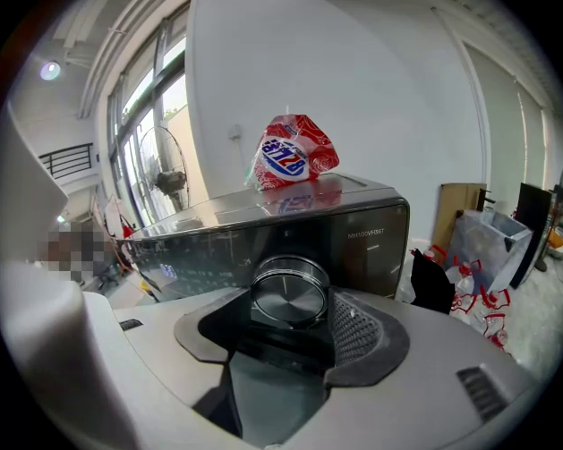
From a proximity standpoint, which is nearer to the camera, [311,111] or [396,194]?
[396,194]

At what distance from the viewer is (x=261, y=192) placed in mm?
326

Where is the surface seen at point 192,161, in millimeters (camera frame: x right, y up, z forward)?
(-928, 655, 1198)

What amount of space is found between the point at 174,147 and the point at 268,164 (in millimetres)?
1788

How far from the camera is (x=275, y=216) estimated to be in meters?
0.103

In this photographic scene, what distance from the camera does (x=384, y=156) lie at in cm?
62.7

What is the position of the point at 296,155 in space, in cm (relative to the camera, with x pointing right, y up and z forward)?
(3.6, 17.2, 30.9)

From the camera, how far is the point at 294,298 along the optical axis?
3.75 inches

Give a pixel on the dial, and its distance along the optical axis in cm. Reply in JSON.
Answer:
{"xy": [289, 297], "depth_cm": 9.6}

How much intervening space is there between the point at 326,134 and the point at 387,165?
0.412 metres

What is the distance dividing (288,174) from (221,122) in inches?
34.21

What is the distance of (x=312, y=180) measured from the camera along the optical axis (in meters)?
0.344

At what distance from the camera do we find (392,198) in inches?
3.21

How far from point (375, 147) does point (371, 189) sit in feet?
2.623

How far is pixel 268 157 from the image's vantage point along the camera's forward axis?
328 millimetres

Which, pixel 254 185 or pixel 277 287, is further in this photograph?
pixel 254 185

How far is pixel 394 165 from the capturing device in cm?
63.0

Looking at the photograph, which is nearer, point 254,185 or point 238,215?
point 238,215
